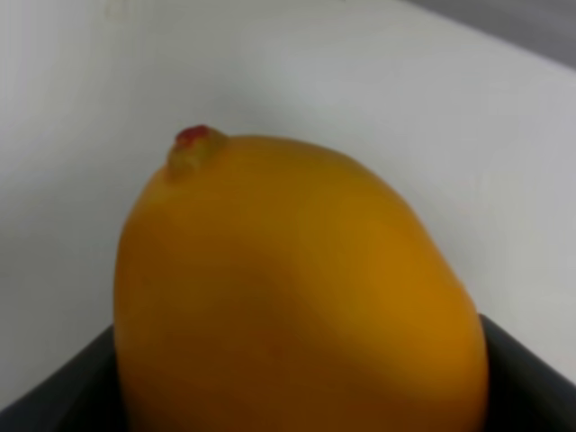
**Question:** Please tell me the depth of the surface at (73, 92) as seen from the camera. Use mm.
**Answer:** Maybe 176 mm.

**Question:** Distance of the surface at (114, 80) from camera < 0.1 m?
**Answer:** No.

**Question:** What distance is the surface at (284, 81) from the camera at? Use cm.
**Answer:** About 17.8 cm.

